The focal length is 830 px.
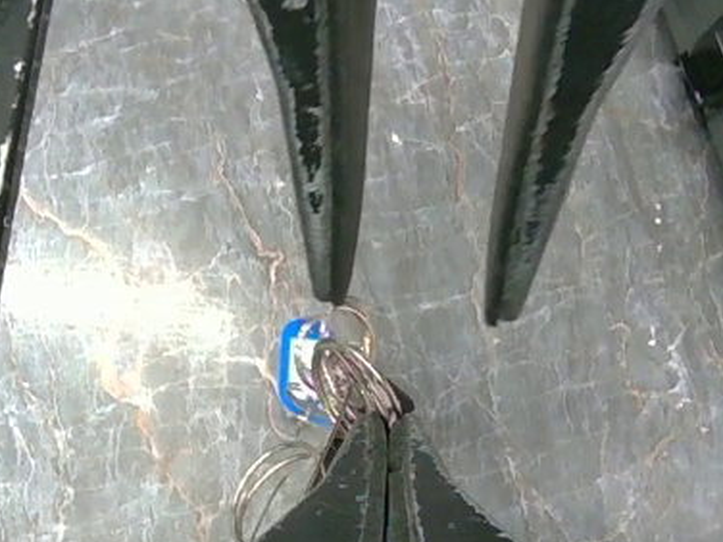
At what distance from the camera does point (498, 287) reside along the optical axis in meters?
0.124

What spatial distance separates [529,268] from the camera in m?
0.121

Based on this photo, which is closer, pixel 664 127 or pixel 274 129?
pixel 274 129

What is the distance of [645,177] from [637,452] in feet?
0.438

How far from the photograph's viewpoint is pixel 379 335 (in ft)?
1.185

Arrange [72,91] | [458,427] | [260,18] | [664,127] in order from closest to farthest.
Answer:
[260,18], [458,427], [72,91], [664,127]

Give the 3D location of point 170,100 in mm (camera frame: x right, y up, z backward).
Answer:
(-85, 75, -382)

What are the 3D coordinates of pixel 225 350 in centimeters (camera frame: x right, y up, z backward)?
(-5.7, -3.4, -35.1)

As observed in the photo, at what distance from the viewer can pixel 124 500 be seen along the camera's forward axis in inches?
12.90

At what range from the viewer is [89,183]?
0.365m

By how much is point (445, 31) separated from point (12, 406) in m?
0.260

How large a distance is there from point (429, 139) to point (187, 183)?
11.2 cm

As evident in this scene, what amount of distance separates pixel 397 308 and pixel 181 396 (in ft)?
0.325

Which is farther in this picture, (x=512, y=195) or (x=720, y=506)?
(x=720, y=506)

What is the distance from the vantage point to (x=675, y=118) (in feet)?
1.359

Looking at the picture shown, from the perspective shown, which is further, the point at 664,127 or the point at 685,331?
the point at 664,127

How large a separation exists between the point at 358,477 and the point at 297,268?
26.0 centimetres

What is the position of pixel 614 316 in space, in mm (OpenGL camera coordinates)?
(117, -21, -378)

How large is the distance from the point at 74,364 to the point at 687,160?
0.986 feet

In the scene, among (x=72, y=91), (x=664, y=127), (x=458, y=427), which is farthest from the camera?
(x=664, y=127)

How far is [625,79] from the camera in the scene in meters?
0.416

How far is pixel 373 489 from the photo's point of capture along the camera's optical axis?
10.5cm

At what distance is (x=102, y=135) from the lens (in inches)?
14.67
